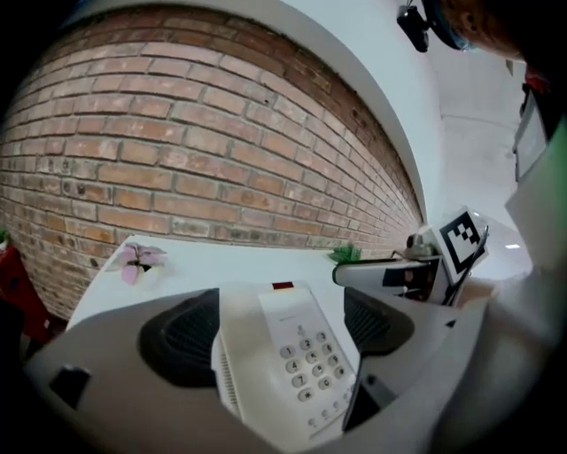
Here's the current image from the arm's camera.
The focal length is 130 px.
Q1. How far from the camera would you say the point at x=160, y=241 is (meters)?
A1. Approx. 0.272 m.

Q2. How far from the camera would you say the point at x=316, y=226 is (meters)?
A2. Approx. 0.535 m.

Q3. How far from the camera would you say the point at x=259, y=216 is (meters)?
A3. Approx. 0.404 m.

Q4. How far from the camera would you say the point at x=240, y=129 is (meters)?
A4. Approx. 0.287 m.

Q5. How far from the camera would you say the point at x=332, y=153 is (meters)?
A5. Approx. 0.439 m.

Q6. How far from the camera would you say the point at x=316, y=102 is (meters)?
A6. Approx. 0.337 m.

